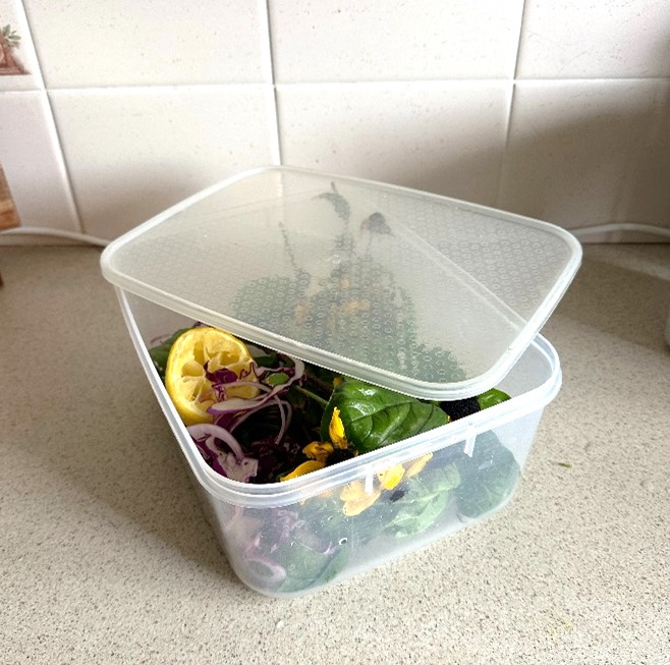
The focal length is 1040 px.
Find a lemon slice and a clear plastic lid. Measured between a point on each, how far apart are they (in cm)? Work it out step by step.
Lemon slice: pixel (194, 374), depth ~ 47.7 cm
Clear plastic lid: pixel (354, 277), depth ~ 47.5 cm
Offset across the image ~ 8.6 cm
Depth offset = 47.7 - 47.5 = 0.2 cm
Distance = sqrt(offset across the image**2 + depth offset**2) = sqrt(8.6**2 + 0.2**2) = 8.6 cm
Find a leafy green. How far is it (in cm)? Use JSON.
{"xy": [378, 414], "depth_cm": 42.4}
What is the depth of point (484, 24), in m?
0.59
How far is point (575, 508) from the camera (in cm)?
48.1
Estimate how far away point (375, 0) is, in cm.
58.6
